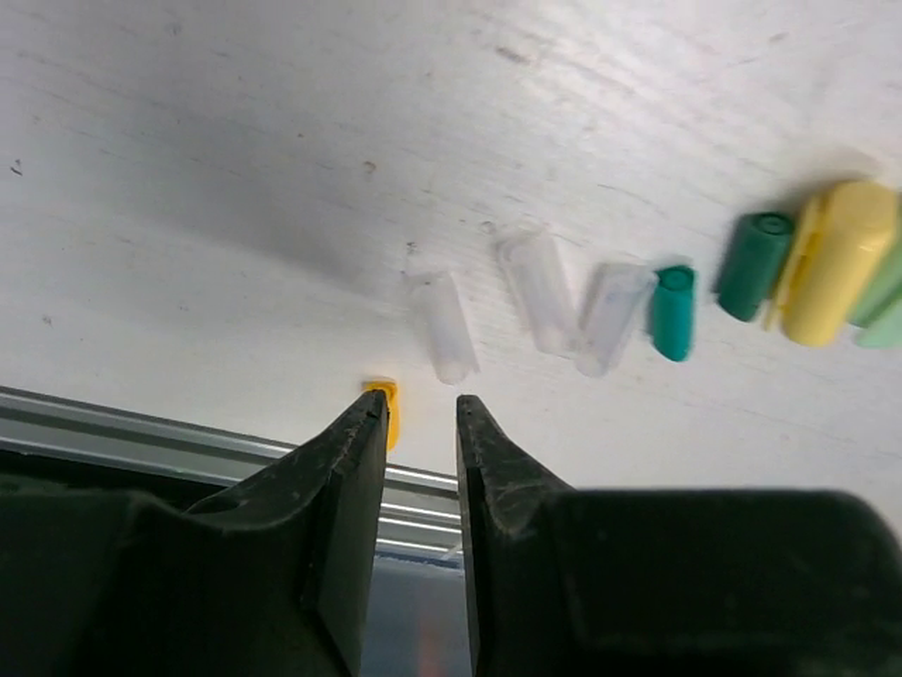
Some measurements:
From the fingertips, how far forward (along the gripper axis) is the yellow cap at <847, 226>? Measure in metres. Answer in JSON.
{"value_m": 0.020}

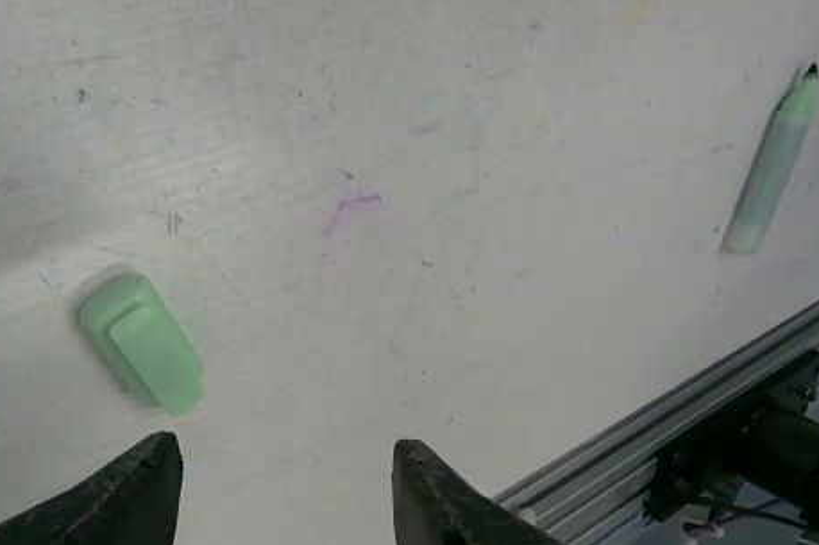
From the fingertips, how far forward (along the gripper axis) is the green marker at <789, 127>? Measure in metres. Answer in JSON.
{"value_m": 0.257}

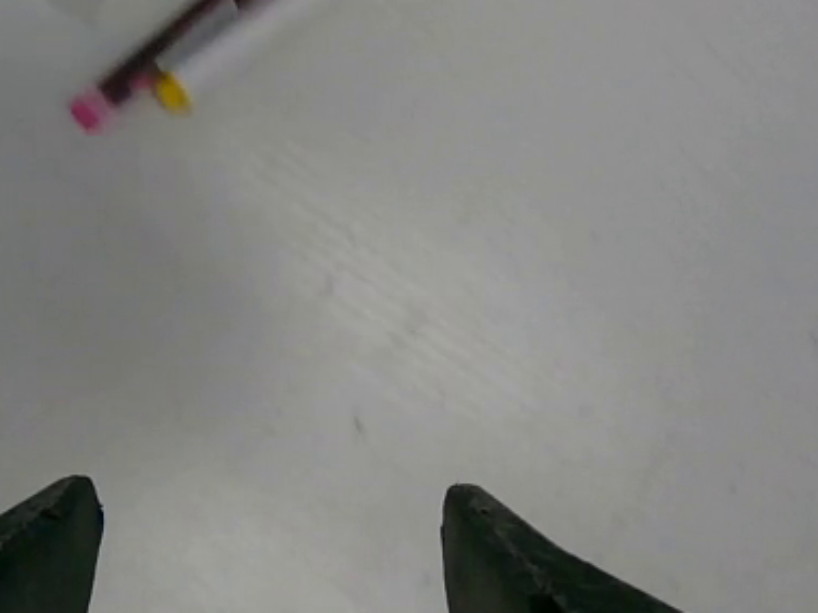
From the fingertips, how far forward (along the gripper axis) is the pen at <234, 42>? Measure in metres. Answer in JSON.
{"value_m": 0.168}

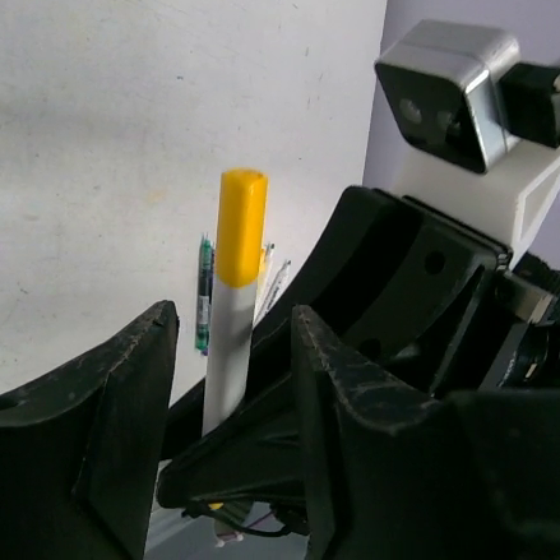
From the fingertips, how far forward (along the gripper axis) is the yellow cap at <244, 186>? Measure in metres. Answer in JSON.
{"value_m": 0.012}

